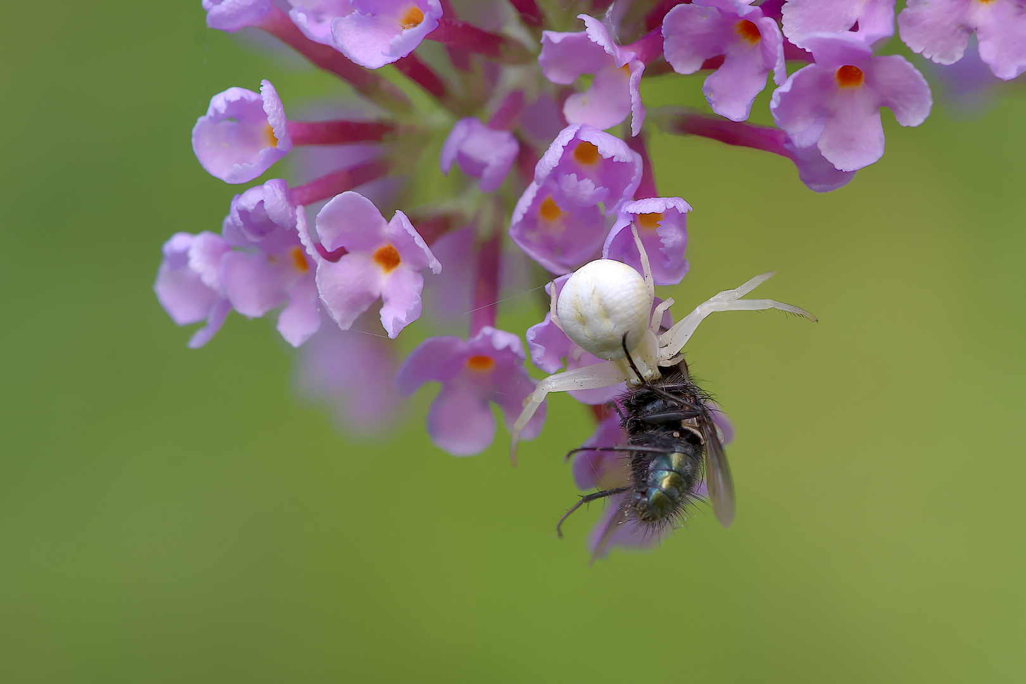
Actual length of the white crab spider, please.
I make the white crab spider about 0.7 inches.
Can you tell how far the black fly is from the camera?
About 2.6 inches from the camera.
